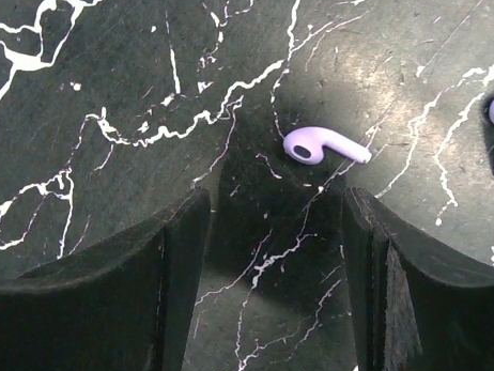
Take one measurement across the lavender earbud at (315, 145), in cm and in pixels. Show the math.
Actual size ≈ 3.0 cm
Edges: (283, 146), (359, 144)
Size in pixels = √((359 − 283)² + (146 − 144)²) = 76 px
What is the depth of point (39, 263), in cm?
17.7
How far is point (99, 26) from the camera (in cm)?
16.6
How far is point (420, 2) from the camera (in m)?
0.157
